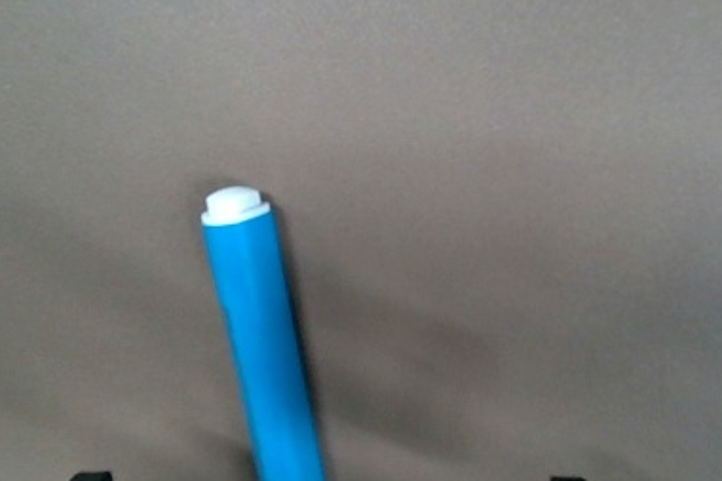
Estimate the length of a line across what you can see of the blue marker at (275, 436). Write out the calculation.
True span ~ 1.4 cm
Edges: (253, 441), (315, 429)
Apparent span = sqrt((315 - 253)**2 + (441 - 429)**2) = 63 px
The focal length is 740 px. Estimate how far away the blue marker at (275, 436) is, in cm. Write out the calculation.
Distance from the camera = focal length * true span / apparent span = 740 * 1.4 / 63 = 16.4 cm
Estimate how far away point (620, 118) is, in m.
0.155
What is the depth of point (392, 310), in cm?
16.8
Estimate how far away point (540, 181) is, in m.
0.159
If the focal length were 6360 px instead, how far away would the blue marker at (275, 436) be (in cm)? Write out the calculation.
Distance from the camera = focal length * true span / apparent span = 6360 * 1.4 / 63 = 141.3 cm
